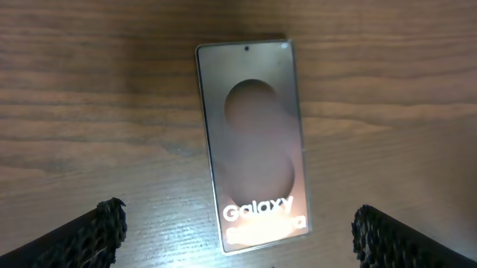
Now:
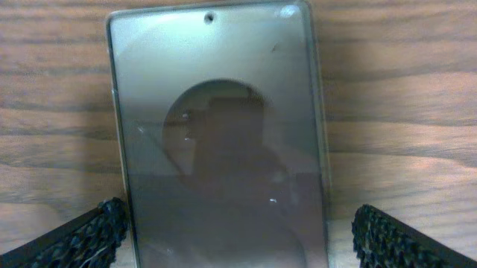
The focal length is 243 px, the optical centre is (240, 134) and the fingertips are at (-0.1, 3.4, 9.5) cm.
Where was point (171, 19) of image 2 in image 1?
[227, 49]
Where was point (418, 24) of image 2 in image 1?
[345, 51]
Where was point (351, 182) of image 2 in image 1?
[312, 132]
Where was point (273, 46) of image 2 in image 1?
[277, 63]
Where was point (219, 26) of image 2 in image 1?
[251, 52]
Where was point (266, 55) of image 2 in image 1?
[273, 67]
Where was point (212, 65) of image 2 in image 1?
[248, 72]
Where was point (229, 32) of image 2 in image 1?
[256, 55]
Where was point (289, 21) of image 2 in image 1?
[285, 50]
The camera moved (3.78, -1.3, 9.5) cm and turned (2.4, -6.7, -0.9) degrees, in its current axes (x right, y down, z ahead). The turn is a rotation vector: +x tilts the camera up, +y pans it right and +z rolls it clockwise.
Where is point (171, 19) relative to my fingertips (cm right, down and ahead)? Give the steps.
Match in image 1: (227, 49)
Lens distortion: small
With the camera's turn undone = (227, 49) rotated by (-2.4, 6.7, 0.9) degrees = (257, 60)
Parallax in x = 257 - 171 = 86 px
Pixels from centre = 257 - 240 = 17 px
Depth = (focal length * move right - pixels from centre * move ahead) / parallax = (243 * 3.78 - 17 * 9.5) / 86 = (918.54 - 161.5) / 86 = 757.04 / 86 = 8.8 cm
Right of the camera = (x - centre x) * depth / focal length = (171 - 240) * 8.8 / 243 = -2.5 cm
Down from the camera = (y - centre y) * depth / focal length = (19 - 134) * 8.8 / 243 = -4.2 cm
From the fingertips = (right, down, depth) - fingertips = (-2.5, -4.2, 8.8) - (-0.1, 3.4, 9.5) = (-2.4, -7.6, -0.7) cm
Between the fingers? no
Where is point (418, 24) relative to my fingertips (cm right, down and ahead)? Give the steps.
Match in image 1: (345, 51)
Lens distortion: small
With the camera's turn undone = (345, 51) rotated by (-2.4, 6.7, 0.9) degrees = (380, 60)
Parallax in x = 380 - 418 = -38 px
Pixels from centre = 380 - 240 = 140 px
Depth = (focal length * move right - pixels from centre * move ahead) / parallax = (243 * 3.78 - 140 * 9.5) / (-38) = (918.54 - 1330) / (-38) = -411.46 / (-38) = 10.8 cm
Right of the camera = (x - centre x) * depth / focal length = (418 - 240) * 10.8 / 243 = 7.9 cm
Down from the camera = (y - centre y) * depth / focal length = (24 - 134) * 10.8 / 243 = -4.9 cm
From the fingertips = (right, down, depth) - fingertips = (7.9, -4.9, 10.8) - (-0.1, 3.4, 9.5) = (8.0, -8.3, 1.3) cm
Between the fingers? no
